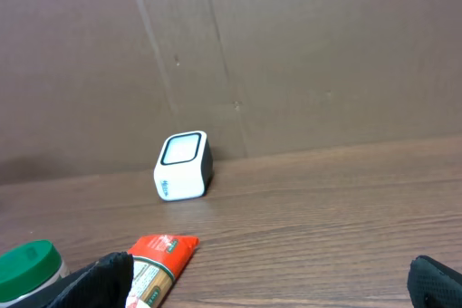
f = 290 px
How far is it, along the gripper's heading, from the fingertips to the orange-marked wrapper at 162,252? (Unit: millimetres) about 207 mm
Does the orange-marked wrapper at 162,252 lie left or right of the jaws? left
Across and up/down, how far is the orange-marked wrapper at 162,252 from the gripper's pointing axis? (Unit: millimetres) left 133 mm; down 178 mm
